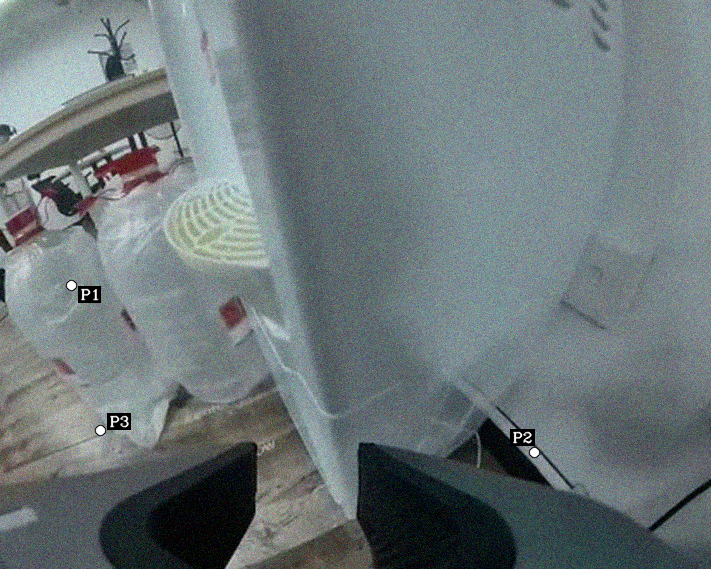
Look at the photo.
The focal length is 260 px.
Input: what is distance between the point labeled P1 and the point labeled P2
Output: 32.1 inches
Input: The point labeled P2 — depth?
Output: 12.7 inches
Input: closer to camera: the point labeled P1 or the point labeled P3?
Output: the point labeled P1
